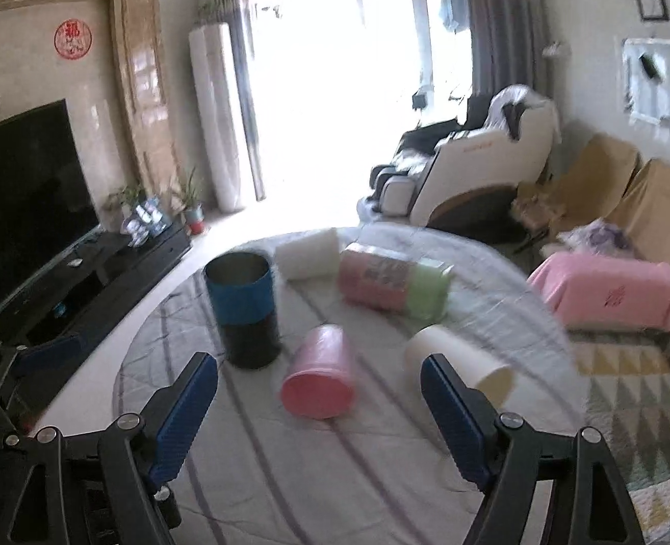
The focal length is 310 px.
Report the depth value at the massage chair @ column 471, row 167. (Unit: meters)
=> It's 1.520 meters away.
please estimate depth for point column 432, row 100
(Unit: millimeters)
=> Its depth is about 2003 millimeters.
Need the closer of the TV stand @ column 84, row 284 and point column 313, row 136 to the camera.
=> The TV stand @ column 84, row 284 is in front.
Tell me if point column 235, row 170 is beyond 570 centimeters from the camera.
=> nope
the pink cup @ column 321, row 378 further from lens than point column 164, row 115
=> nope
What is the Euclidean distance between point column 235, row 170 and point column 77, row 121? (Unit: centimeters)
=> Close to 141.1 centimeters.
